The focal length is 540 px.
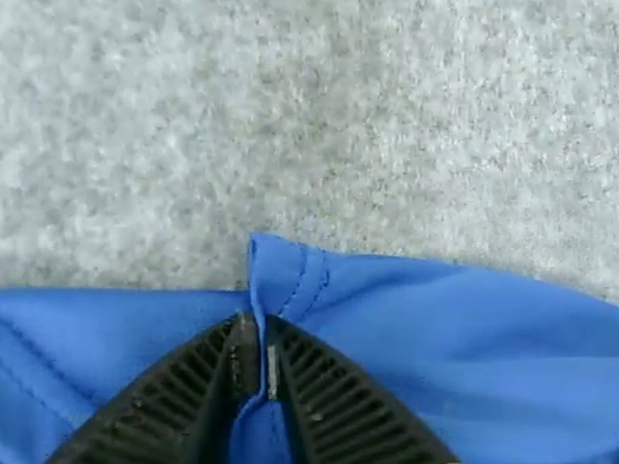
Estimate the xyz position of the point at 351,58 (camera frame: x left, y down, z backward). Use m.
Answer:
(-0.011, -0.047, -0.149)

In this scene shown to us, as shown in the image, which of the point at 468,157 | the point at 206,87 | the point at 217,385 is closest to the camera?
the point at 217,385

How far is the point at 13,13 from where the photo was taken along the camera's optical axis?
0.372ft

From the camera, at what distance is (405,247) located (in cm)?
15.2

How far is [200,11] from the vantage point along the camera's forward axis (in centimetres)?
13.1

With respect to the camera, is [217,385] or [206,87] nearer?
[217,385]

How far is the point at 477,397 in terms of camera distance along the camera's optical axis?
143mm

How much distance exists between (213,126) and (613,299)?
0.142 meters

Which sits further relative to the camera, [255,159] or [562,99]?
[562,99]

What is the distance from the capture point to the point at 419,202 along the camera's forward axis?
0.155m

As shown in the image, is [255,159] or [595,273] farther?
[595,273]

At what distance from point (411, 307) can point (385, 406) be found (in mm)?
48

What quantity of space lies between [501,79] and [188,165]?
0.103 meters

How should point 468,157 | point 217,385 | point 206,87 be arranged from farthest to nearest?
1. point 468,157
2. point 206,87
3. point 217,385

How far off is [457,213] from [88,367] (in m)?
0.108

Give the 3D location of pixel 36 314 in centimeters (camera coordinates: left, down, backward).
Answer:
(5.7, 1.7, -11.0)

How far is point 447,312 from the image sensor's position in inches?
5.61

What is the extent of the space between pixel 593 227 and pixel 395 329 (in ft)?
0.287

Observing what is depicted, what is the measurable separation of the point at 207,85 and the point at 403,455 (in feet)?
0.305

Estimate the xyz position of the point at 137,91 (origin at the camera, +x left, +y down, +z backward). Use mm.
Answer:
(40, -33, -123)

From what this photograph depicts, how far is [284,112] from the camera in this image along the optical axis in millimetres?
138

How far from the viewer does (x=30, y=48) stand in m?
0.114

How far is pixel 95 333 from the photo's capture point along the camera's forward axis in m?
0.113
